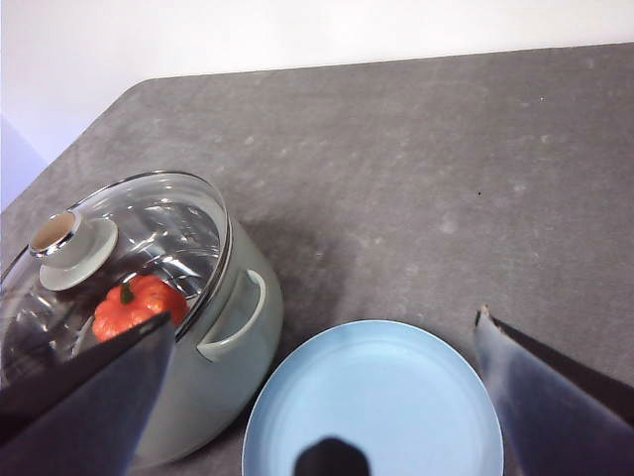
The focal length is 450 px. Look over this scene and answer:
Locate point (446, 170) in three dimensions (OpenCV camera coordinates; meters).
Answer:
(0.145, -0.080, 0.536)

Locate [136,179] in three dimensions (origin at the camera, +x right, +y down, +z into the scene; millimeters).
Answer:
(-188, -57, 447)

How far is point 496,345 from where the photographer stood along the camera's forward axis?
116 millimetres

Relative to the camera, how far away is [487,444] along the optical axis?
327 mm

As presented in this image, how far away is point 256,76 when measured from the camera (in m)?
0.85

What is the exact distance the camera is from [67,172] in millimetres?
828

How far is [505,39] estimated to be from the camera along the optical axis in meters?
0.65

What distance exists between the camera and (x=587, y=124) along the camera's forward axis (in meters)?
0.51

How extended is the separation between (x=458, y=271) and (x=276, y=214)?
0.804ft

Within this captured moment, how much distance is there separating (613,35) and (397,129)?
30.6cm

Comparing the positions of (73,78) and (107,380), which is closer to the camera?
(107,380)

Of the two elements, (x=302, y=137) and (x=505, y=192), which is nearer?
(x=505, y=192)

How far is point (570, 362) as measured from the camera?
99mm

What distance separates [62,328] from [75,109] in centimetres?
94.7

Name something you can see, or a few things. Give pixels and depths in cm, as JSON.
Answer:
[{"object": "plate", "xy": [372, 407], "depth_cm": 37.8}, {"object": "orange pumpkin", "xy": [138, 303], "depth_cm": 38.7}]

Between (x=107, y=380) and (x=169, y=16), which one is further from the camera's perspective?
(x=169, y=16)

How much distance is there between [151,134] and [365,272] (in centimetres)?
55.6

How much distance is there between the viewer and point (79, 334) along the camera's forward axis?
0.45 m
